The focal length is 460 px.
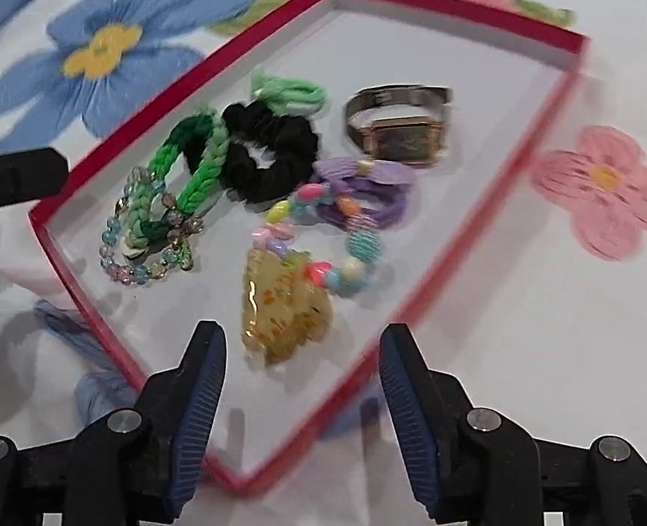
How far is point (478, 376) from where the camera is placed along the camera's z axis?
0.17 metres

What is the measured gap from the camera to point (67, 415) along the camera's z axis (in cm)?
15.5

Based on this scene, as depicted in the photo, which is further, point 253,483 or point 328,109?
point 328,109

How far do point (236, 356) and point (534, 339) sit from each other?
4.83 inches

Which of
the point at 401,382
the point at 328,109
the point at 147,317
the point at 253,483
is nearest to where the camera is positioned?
the point at 401,382

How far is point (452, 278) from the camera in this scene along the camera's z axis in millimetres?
188

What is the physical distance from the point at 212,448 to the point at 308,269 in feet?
0.27

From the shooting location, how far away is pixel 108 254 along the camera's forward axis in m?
0.23

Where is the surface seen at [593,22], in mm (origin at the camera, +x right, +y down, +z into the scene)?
(188, -157, 241)

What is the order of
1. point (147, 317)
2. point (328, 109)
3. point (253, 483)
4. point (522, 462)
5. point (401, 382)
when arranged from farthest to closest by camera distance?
1. point (328, 109)
2. point (147, 317)
3. point (253, 483)
4. point (401, 382)
5. point (522, 462)

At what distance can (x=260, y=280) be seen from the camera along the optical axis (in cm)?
18.1

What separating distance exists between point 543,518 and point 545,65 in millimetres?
268

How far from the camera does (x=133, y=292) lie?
220 millimetres

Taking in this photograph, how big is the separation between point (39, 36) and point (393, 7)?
15.31 inches

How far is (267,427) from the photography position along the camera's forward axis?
0.17 m

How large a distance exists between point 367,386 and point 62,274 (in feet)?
0.52

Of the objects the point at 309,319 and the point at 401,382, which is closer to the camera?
the point at 401,382

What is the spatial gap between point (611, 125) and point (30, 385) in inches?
12.44

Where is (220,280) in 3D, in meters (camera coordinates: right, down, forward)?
(-0.049, 0.009, 0.214)

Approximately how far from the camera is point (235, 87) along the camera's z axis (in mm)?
294

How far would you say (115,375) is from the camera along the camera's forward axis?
0.18 metres

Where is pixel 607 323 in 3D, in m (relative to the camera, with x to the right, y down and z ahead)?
(0.118, 0.028, 0.164)

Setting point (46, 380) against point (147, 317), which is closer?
point (46, 380)
